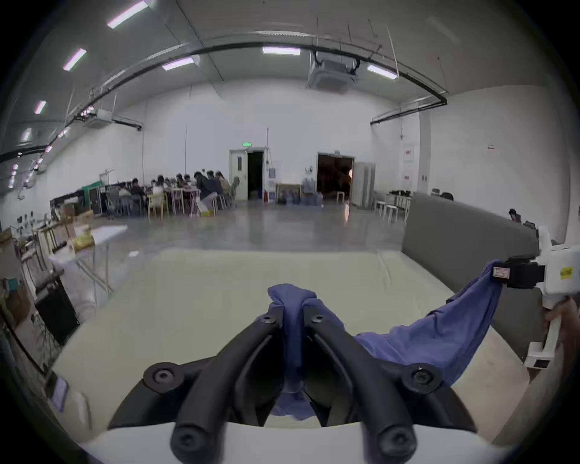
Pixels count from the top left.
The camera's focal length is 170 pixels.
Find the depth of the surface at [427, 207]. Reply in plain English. It's 96 cm away.
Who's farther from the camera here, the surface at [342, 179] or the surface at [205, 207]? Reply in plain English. The surface at [342, 179], I'd say.
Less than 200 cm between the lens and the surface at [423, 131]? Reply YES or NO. NO
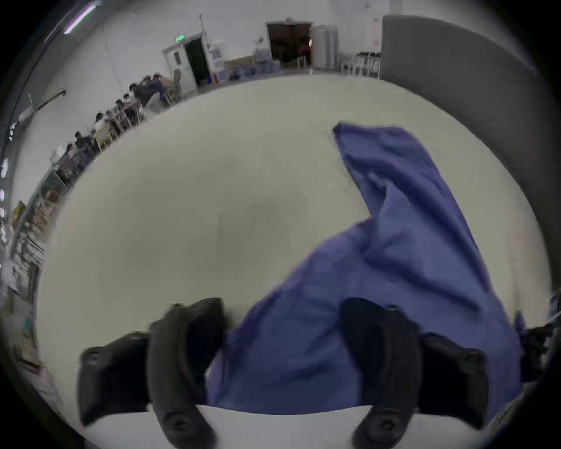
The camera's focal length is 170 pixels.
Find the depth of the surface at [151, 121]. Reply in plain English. It's 54 cm away.
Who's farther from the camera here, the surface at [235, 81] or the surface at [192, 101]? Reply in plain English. The surface at [235, 81], I'd say.
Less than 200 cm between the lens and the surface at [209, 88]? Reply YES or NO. NO
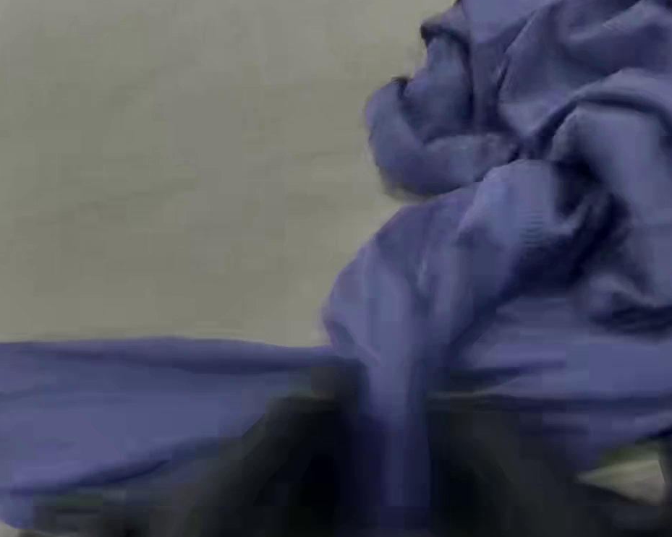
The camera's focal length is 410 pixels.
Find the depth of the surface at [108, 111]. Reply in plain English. It's 23 cm away.
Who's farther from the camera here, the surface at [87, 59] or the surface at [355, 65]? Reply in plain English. The surface at [87, 59], I'd say.
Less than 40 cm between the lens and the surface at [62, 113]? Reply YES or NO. YES
